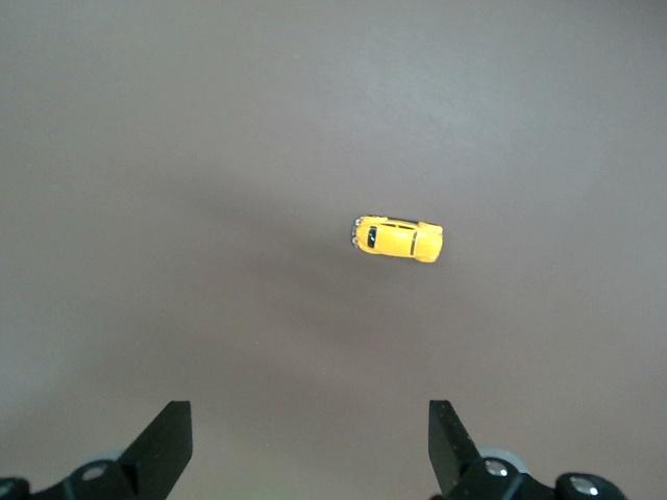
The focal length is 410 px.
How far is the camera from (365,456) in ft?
1.916

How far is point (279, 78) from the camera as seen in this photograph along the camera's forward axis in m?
0.468

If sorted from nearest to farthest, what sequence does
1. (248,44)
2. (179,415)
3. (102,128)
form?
(179,415) → (248,44) → (102,128)

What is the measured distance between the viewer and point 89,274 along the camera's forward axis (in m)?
0.549

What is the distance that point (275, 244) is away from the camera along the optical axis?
51.9cm

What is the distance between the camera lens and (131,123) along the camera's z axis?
0.494m

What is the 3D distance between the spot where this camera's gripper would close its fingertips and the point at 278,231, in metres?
0.367

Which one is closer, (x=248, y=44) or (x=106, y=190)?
(x=248, y=44)

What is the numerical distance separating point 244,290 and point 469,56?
15.40 inches

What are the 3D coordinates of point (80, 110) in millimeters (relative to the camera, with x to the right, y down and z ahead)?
(-317, -178, 495)

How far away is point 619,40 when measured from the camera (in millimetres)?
429

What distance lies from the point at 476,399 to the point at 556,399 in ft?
0.341

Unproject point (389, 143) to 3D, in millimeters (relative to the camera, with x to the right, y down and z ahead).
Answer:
(62, -131, 476)

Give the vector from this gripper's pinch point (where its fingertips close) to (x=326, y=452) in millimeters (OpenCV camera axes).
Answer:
(-4, 228, 424)

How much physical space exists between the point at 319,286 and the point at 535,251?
0.891 ft

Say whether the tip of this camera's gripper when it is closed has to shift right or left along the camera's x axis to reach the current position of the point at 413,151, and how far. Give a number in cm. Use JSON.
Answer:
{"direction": "right", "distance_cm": 10.1}

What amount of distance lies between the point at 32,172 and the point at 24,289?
0.547 ft

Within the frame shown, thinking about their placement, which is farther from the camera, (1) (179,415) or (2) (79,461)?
(2) (79,461)

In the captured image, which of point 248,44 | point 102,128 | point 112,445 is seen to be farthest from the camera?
point 112,445

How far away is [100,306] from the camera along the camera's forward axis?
0.561 meters

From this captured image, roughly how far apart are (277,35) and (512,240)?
14.41 inches

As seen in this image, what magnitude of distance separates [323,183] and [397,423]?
0.347 m

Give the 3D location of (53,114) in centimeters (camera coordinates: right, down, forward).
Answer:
(-35.2, -17.5, 49.8)

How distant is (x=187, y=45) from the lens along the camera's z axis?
46.7 centimetres

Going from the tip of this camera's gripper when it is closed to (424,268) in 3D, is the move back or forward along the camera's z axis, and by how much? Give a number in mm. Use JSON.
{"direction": "forward", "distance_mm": 346}

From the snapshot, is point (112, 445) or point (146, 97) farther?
point (112, 445)

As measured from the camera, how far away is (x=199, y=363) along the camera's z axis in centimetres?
57.0
